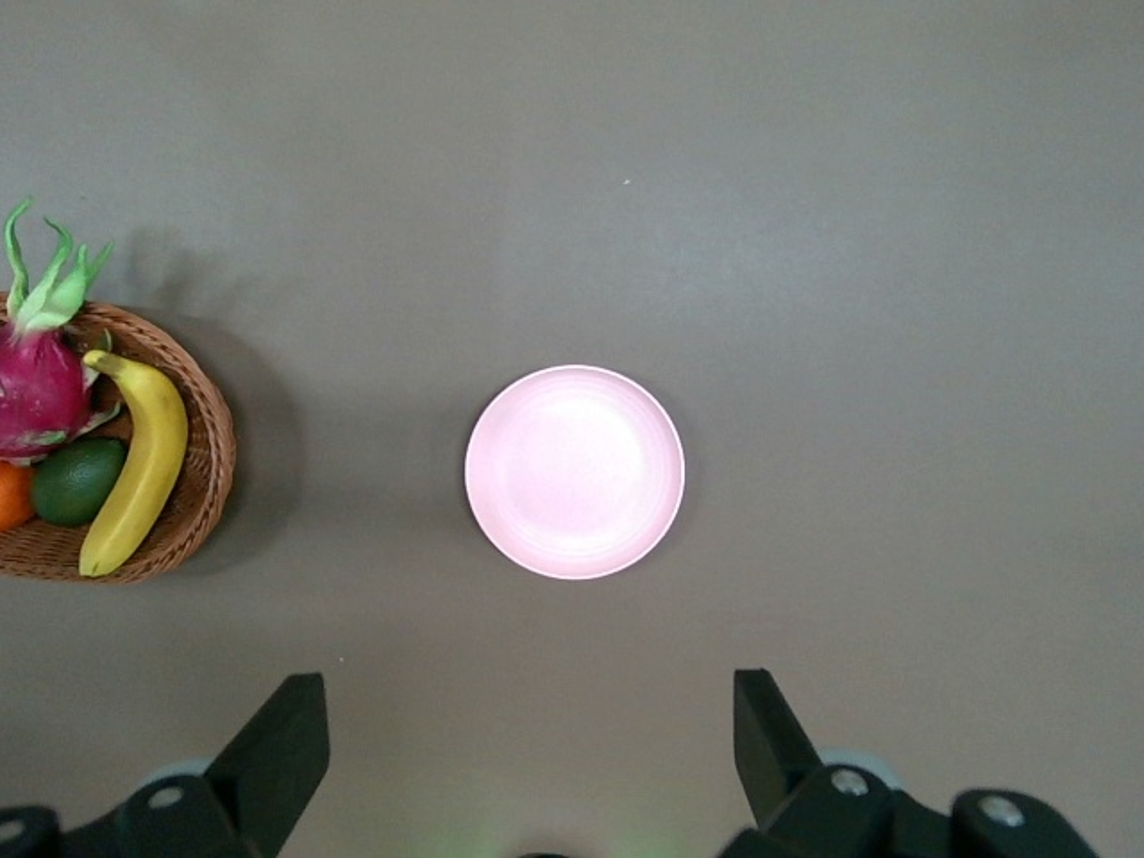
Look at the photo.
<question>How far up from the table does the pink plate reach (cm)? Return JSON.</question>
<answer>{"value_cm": 1.8}</answer>
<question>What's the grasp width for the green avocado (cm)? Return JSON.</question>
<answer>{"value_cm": 5.9}</answer>
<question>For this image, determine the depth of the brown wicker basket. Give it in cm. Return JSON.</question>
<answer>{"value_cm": 61.4}</answer>
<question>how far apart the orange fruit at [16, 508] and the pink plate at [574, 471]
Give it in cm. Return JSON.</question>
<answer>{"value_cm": 48.6}</answer>
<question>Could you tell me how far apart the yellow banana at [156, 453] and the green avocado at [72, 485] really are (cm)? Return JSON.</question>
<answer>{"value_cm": 7.3}</answer>
